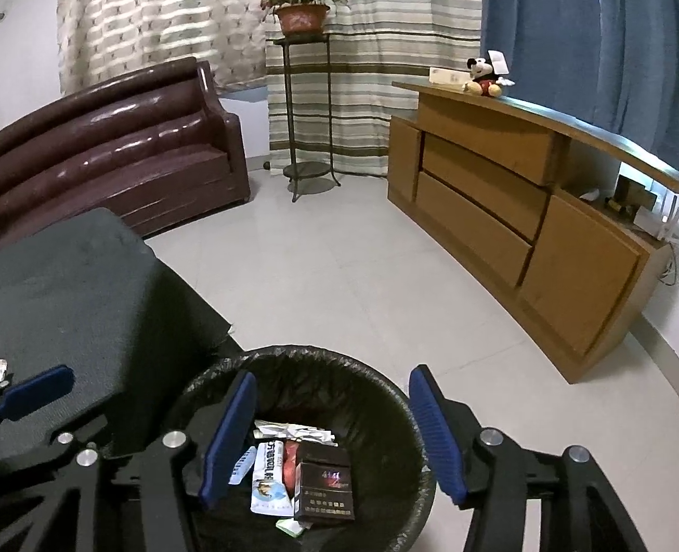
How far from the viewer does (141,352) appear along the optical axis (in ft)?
0.640

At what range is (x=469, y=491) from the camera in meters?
0.056

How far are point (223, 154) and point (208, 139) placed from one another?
329 mm

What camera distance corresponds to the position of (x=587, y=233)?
61.5 centimetres

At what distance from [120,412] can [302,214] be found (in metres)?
1.511

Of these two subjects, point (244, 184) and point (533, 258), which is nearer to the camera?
point (533, 258)

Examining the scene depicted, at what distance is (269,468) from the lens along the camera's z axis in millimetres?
278

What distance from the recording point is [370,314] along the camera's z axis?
3.402ft

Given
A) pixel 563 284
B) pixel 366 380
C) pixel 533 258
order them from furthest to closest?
pixel 533 258 → pixel 563 284 → pixel 366 380

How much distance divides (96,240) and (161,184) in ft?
4.066

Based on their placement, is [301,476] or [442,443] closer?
[442,443]

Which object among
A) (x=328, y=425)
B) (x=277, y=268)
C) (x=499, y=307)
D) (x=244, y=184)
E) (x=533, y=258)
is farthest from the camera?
(x=244, y=184)

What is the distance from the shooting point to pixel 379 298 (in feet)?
3.602

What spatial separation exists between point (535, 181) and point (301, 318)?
2.711 ft

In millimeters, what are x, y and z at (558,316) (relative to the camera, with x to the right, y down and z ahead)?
(636, 105, 766)

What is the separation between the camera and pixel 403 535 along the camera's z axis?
168 mm

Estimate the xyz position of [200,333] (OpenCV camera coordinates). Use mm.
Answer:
(-142, 58, 303)

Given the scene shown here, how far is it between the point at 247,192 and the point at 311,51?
0.934m

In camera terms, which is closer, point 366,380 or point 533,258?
point 366,380

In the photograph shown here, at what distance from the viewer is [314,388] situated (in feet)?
1.052

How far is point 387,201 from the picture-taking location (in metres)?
1.704

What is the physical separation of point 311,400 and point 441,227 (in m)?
1.123

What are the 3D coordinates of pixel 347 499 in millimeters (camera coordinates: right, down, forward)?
(8, 203, 240)
